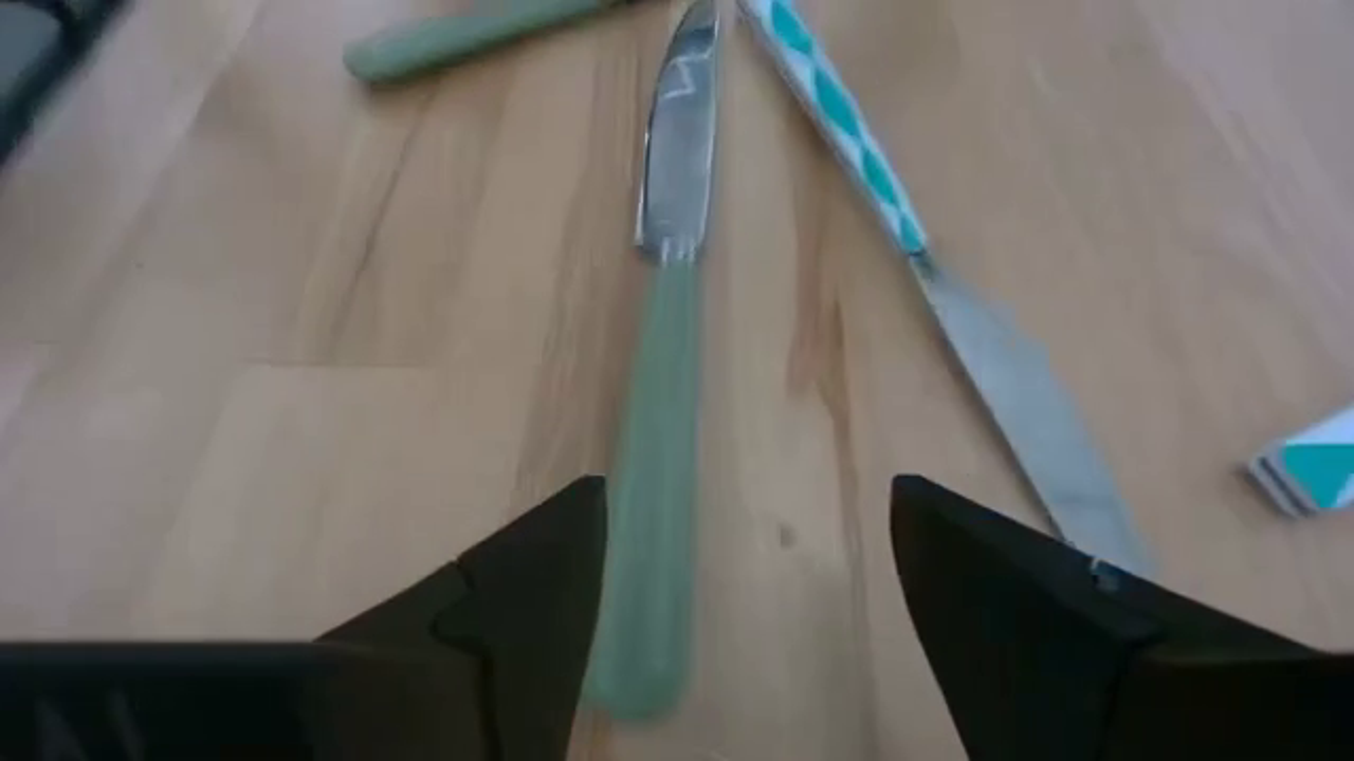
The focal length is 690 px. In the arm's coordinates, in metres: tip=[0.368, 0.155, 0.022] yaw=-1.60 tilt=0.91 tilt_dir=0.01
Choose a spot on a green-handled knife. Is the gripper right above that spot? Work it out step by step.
Green-handled knife: at (642, 643)
Going straight down, the gripper lands at: (740, 557)
Error right in the image ≈ -0.018 m
Error up in the image ≈ -0.017 m
Image right, in the arm's axes = (cos(yaw), sin(yaw)) = (cos(-1.60), sin(-1.60)) = (-0.029, -1.000)
Image up, in the arm's axes = (-sin(yaw), cos(yaw)) = (1.000, -0.029)
Move = error right · image right + error up · image up = -0.018 · (-0.029, -1.000) + (-0.017) · (1.000, -0.029) = (-0.016, 0.018) m
Target = tip + move = (0.368, 0.155) + (-0.016, 0.018) = (0.352, 0.173) m
Distance to move = √((-0.016)² + 0.018²) = 0.024 m
Lined up (within 0.02 m)? 0.024 ≥ 0.02, so no
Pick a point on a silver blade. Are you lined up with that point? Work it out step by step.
Silver blade: at (680, 138)
Going straight down, the gripper lands at: (740, 557)
Error right in the image ≈ -0.011 m
Error up in the image ≈ 0.117 m
Image right, in the arm's axes = (cos(yaw), sin(yaw)) = (cos(-1.60), sin(-1.60)) = (-0.029, -1.000)
Image up, in the arm's axes = (-sin(yaw), cos(yaw)) = (1.000, -0.029)
Move = error right · image right + error up · image up = -0.011 · (-0.029, -1.000) + 0.117 · (1.000, -0.029) = (0.117, 0.008) m
Target = tip + move = (0.368, 0.155) + (0.117, 0.008) = (0.485, 0.163) m
Distance to move = √(0.117² + 0.008²) = 0.117 m
Lined up (within 0.02 m)? 0.117 ≥ 0.02, so no
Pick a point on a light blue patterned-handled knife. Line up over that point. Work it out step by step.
Light blue patterned-handled knife: at (1003, 360)
Going straight down, the gripper lands at: (740, 557)
Error right in the image ≈ 0.062 m
Error up in the image ≈ 0.045 m
Image right, in the arm's axes = (cos(yaw), sin(yaw)) = (cos(-1.60), sin(-1.60)) = (-0.029, -1.000)
Image up, in the arm's axes = (-sin(yaw), cos(yaw)) = (1.000, -0.029)
Move = error right · image right + error up · image up = 0.062 · (-0.029, -1.000) + 0.045 · (1.000, -0.029) = (0.043, -0.063) m
Target = tip + move = (0.368, 0.155) + (0.043, -0.063) = (0.411, 0.092) m
Distance to move = √(0.043² + (-0.063)²) = 0.076 m
Lined up before the move (within 0.02 m)? 0.076 ≥ 0.02, so no
